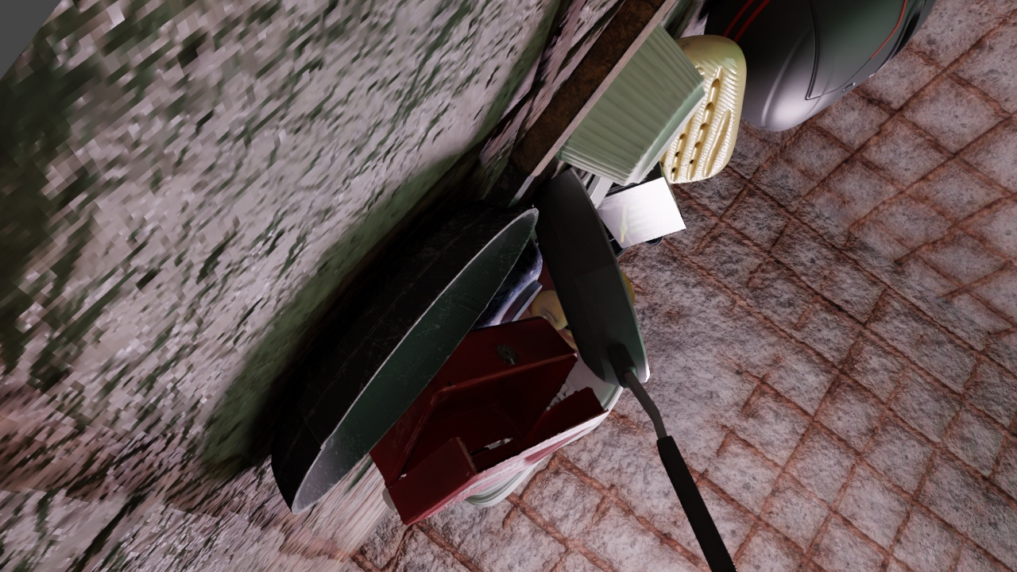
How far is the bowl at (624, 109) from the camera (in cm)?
51.3
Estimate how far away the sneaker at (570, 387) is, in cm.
83.4
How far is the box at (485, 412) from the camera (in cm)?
59.0
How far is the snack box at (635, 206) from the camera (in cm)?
82.2
